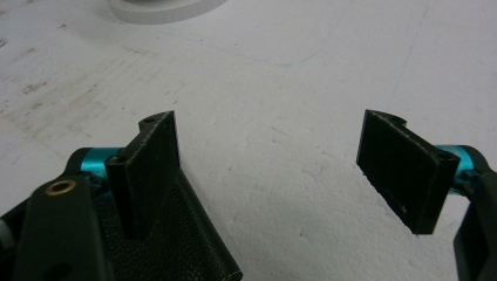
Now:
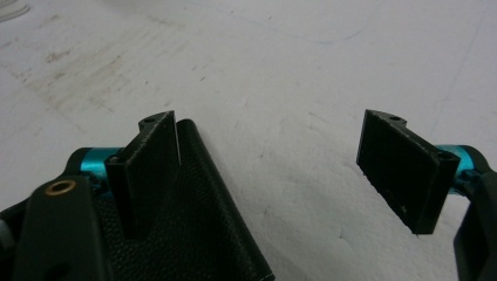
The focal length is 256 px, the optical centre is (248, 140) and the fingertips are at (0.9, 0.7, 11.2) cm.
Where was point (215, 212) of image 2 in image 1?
[187, 220]
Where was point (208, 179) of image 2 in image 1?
[180, 192]
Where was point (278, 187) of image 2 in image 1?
[245, 196]
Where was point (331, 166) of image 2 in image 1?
[291, 174]
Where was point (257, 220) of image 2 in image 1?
[227, 226]
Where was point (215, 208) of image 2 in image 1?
[187, 217]
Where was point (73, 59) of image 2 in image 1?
[50, 89]
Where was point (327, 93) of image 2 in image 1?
[287, 109]
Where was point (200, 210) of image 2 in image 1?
[174, 220]
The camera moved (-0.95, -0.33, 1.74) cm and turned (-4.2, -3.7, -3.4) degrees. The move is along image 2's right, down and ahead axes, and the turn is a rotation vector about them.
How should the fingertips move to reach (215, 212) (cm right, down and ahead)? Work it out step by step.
Same point in image 1: (187, 220)
Lens distortion: small
Without the rotation = (187, 220) rotated by (4.2, 3.7, 3.4) degrees = (201, 196)
Disparity in y = 196 - 212 = -16 px
Pixels from centre = 196 - 140 = 56 px
Depth = (focal length * move down - pixels from centre * move ahead) / disparity = (256 * (-0.33) - 56 * 1.74) / (-16) = (-84.48 - 97.44) / (-16) = -181.92 / (-16) = 11.4 cm
Right of the camera = (x - centre x) * depth / focal length = (215 - 248) * 11.4 / 256 = -1.5 cm
Down from the camera = (y - centre y) * depth / focal length = (212 - 140) * 11.4 / 256 = 3.2 cm
From the fingertips = (right, down, depth) - fingertips = (-1.5, 3.2, 11.4) - (0.9, 0.7, 11.2) = (-2.4, 2.5, 0.2) cm
If I closed now, would that point be between the fingertips? no
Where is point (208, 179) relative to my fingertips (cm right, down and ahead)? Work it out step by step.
Same point in image 1: (180, 192)
Lens distortion: small
Without the rotation = (180, 192) rotated by (4.2, 3.7, 3.4) degrees = (196, 169)
Disparity in x = 196 - 208 = -12 px
Pixels from centre = 196 - 248 = -52 px
Depth = (focal length * move right - pixels from centre * move ahead) / disparity = (256 * (-0.95) - (-52) * 1.74) / (-12) = (-243.2 - (-90.48)) / (-12) = -152.72 / (-12) = 12.7 cm
Right of the camera = (x - centre x) * depth / focal length = (208 - 248) * 12.7 / 256 = -2.0 cm
Down from the camera = (y - centre y) * depth / focal length = (179 - 140) * 12.7 / 256 = 1.9 cm
From the fingertips = (right, down, depth) - fingertips = (-2.0, 1.9, 12.7) - (0.9, 0.7, 11.2) = (-2.9, 1.2, 1.5) cm
If I closed now, would that point be between the fingertips? maybe
